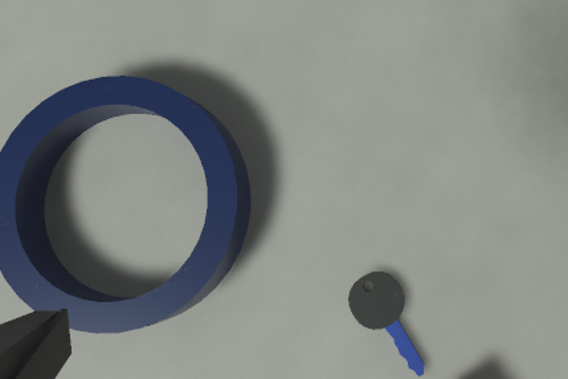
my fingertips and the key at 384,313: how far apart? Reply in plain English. Around 0.18 metres to the key at 384,313.
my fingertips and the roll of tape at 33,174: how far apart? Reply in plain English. Around 0.23 metres to the roll of tape at 33,174.
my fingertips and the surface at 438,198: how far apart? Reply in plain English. Around 0.19 metres to the surface at 438,198.
